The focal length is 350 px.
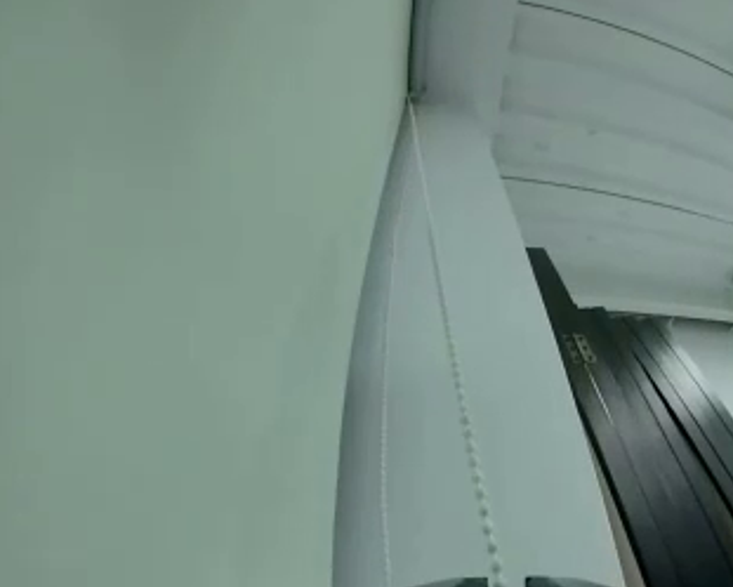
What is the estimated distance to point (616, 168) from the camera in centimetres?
146.5

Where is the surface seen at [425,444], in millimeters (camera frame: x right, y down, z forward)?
(44, 125, 280)

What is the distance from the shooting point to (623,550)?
21.4cm

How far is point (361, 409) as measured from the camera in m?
0.319

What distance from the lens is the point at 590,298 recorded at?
179.7 centimetres

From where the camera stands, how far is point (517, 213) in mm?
1724

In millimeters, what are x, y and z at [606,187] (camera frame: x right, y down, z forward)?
(1118, -604, 1534)

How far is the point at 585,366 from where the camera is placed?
1.249 ft

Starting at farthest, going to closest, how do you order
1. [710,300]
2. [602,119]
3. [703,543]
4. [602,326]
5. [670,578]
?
[710,300], [602,119], [602,326], [703,543], [670,578]

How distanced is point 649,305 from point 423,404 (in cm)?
215.3

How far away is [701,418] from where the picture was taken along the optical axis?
0.398 meters

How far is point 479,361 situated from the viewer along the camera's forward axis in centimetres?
34.2

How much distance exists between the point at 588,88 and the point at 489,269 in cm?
139.2

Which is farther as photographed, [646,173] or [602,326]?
[646,173]

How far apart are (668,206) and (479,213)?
168.4cm

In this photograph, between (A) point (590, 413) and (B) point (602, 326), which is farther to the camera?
(B) point (602, 326)

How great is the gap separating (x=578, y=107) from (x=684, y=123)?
1.767 ft

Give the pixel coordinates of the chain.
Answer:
(456,387)
